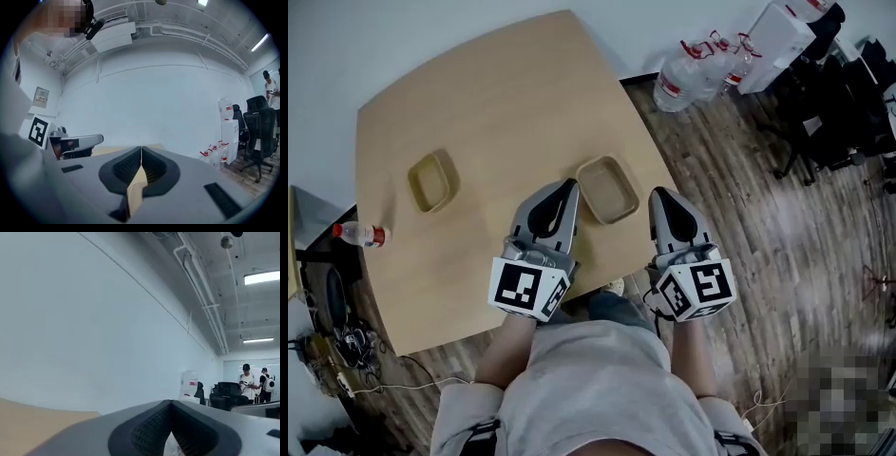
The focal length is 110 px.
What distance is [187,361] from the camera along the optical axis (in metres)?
1.93

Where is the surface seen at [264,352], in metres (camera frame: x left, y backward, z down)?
(-4.767, -2.460, 0.297)

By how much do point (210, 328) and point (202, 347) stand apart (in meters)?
1.43

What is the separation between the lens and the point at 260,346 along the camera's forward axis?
265.0 cm

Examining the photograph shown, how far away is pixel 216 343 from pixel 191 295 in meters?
2.80

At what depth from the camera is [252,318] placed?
260.3cm

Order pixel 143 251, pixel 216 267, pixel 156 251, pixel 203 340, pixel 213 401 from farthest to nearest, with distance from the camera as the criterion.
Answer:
pixel 203 340, pixel 216 267, pixel 156 251, pixel 143 251, pixel 213 401

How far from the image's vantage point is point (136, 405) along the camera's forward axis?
105.7 centimetres

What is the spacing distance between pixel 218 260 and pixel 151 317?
2148 mm

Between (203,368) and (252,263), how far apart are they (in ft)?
9.60

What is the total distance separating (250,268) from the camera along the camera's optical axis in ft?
4.47

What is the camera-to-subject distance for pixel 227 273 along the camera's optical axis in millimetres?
1699

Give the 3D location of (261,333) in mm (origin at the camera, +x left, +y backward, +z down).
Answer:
(-4921, -2695, -533)

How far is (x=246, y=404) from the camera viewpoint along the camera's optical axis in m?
0.75

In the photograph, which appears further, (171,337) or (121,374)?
(171,337)

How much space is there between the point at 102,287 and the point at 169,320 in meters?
1.07

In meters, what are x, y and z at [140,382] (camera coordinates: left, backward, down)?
(0.003, -1.137, 0.404)

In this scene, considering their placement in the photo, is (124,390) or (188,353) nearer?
(124,390)

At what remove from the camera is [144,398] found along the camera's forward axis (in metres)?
1.15

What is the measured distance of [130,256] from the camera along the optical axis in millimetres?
1188

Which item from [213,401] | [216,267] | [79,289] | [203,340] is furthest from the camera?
[203,340]

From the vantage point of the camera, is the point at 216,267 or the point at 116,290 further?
the point at 216,267

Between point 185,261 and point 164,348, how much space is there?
1354 millimetres
